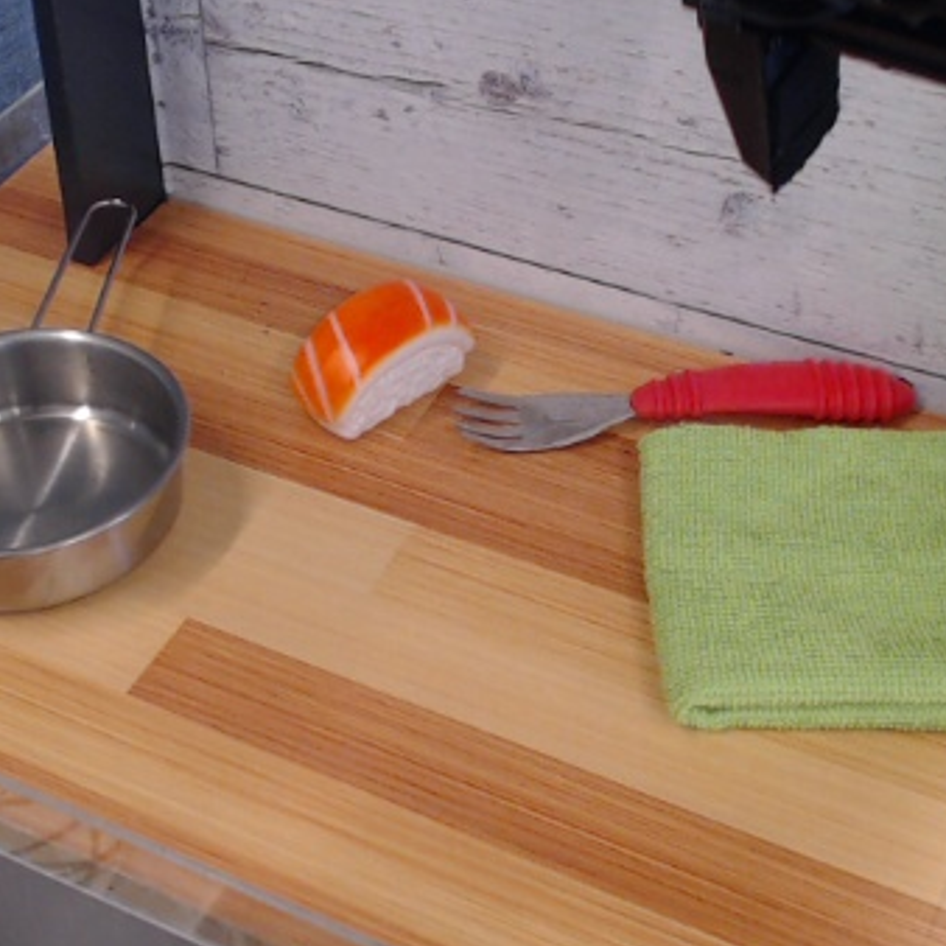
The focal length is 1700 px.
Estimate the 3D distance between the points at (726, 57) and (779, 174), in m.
0.036
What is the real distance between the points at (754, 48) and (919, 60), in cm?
3.2
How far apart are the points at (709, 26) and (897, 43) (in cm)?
3.8
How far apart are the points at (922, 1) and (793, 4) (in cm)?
3.7
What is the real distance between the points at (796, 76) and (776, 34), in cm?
2.1
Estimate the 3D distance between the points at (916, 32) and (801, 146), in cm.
5.2
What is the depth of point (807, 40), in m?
0.345
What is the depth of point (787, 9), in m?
0.341
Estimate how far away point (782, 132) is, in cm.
36.7
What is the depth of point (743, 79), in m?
0.352
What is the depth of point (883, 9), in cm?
31.2
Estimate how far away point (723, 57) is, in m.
0.350
